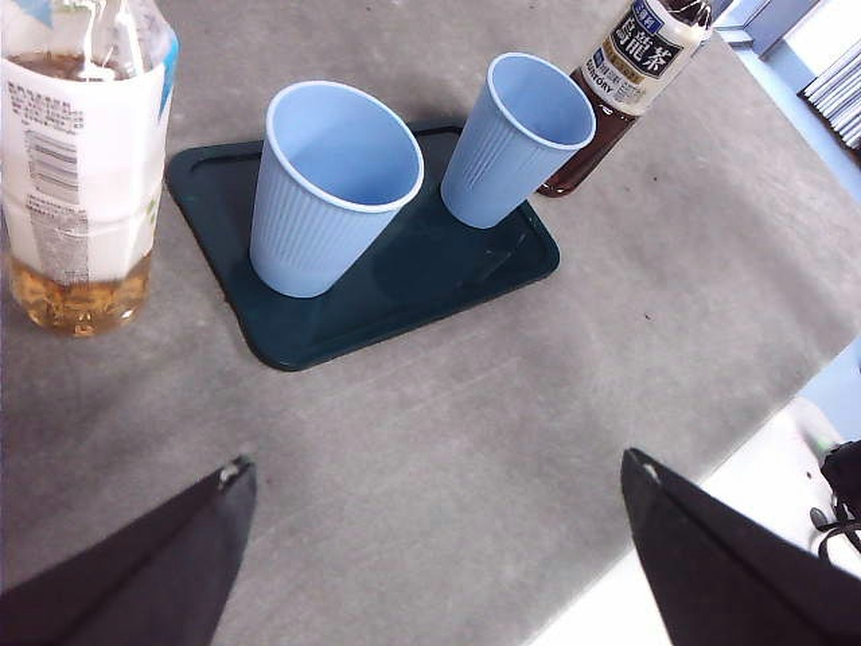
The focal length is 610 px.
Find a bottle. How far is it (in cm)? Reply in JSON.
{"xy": [659, 34], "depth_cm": 40.0}
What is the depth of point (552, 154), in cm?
39.8
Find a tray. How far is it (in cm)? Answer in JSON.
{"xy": [432, 268], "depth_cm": 44.4}
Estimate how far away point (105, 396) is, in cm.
31.2
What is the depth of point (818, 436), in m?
0.551
